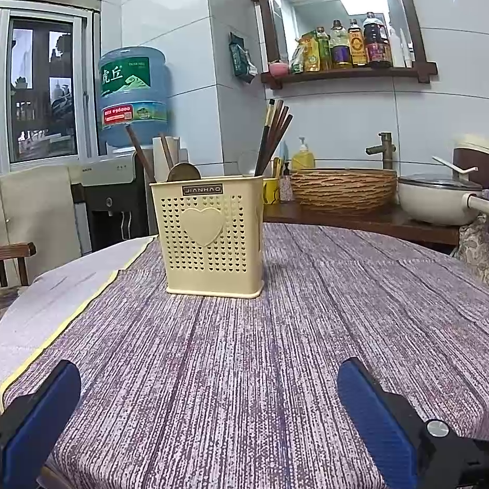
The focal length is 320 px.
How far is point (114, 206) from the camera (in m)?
1.081
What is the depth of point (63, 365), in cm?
10.0
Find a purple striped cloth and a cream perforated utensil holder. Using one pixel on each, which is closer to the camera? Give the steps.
Purple striped cloth: pixel (212, 452), depth ~ 18.2 cm
Cream perforated utensil holder: pixel (209, 219), depth ~ 39.1 cm
Compare the depths: 18.2 < 39.1
Closer: purple striped cloth
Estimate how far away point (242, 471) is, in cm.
16.5
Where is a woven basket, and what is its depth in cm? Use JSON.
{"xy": [319, 188], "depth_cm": 90.8}
